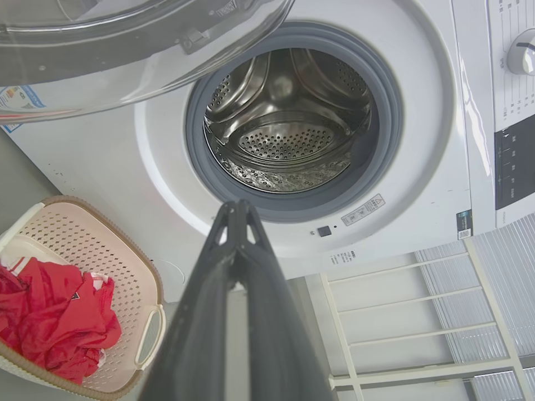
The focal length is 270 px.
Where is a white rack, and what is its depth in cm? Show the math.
Pixel: (385, 377)
Edges: (344, 356), (503, 318)
Size in pixels = √((503 - 344)² + (356 - 318)²) = 163 px
Actual size ≈ 99.3 cm
Distance from the camera = focal length · actual size / size in pixels = 270 · 99.3 / 163 = 164.5 cm
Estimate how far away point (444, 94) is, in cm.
37.3
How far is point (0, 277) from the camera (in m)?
0.403
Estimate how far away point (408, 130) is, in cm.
41.2
